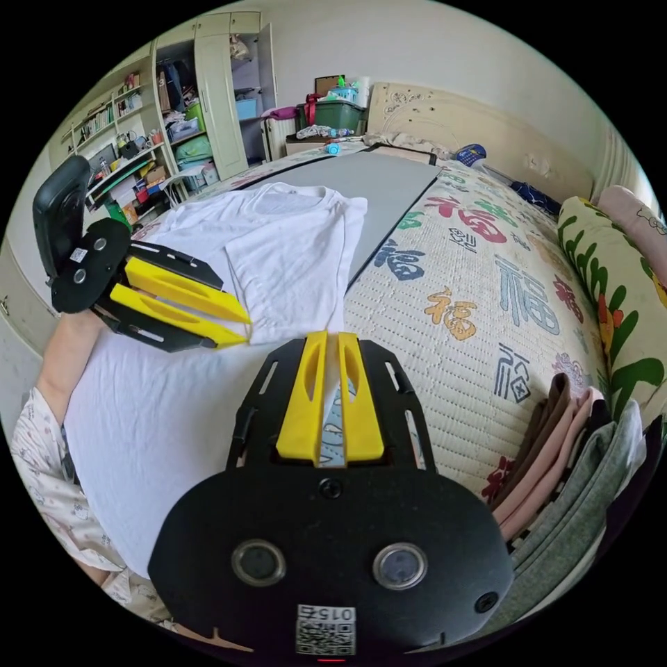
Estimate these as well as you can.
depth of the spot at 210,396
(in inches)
approximately 6.4 inches
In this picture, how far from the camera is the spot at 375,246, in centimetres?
approximately 27.5 centimetres
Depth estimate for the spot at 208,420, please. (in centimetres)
approximately 15.2 centimetres
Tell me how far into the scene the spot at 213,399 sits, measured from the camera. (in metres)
approximately 0.161 metres
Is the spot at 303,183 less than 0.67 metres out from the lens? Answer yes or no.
yes
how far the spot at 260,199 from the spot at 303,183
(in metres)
approximately 0.151 metres
